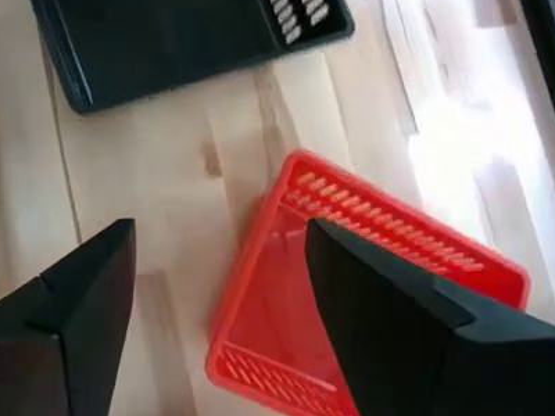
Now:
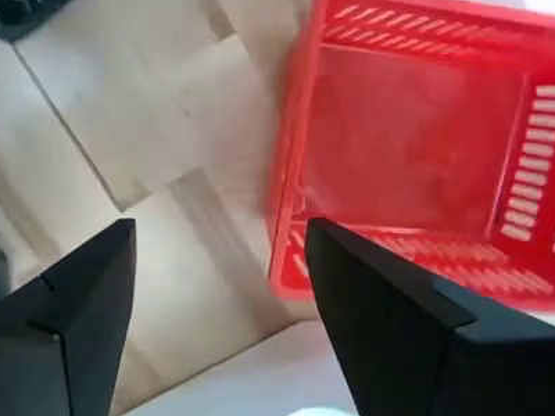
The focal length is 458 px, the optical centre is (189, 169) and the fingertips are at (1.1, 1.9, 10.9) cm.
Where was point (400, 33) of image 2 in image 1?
[339, 209]
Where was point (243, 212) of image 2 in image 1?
[189, 321]
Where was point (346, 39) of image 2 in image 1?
[299, 204]
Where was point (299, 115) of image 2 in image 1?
[251, 256]
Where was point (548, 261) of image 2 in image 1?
out of view
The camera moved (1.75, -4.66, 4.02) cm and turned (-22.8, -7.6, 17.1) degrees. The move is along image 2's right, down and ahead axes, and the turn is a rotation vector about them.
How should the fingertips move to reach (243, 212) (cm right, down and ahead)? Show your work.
Same point in image 1: (189, 321)
Lens distortion: small
Corrected for the turn = (189, 321) rotated by (22.8, 7.6, -17.1) degrees = (265, 121)
Parallax in y = 121 - 212 = -91 px
Pixels from centre = 121 - 169 = -48 px
Depth = (focal length * move down - pixels from centre * move ahead) / parallax = (458 * (-4.66) - (-48) * 4.02) / (-91) = (-2134.28 - (-192.96)) / (-91) = -1941.32 / (-91) = 21.3 cm
Right of the camera = (x - centre x) * depth / focal length = (243 - 189) * 21.3 / 458 = 2.5 cm
Down from the camera = (y - centre y) * depth / focal length = (212 - 169) * 21.3 / 458 = 2.0 cm
Offset = (right, down, depth) - fingertips = (2.5, 2.0, 21.3) - (1.1, 1.9, 10.9) = (1.4, 0.1, 10.4) cm
Between the fingers? no
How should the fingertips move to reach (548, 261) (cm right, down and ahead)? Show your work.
Same point in image 1: out of view, so can't triangulate
Depth ≈ 20.3 cm
Right of the camera ≈ 16.2 cm
Down from the camera ≈ 4.2 cm
Offset = (right, down, depth) - fingertips = (16.2, 4.2, 20.3) - (1.1, 1.9, 10.9) = (15.1, 2.3, 9.4) cm
Between the fingers? no
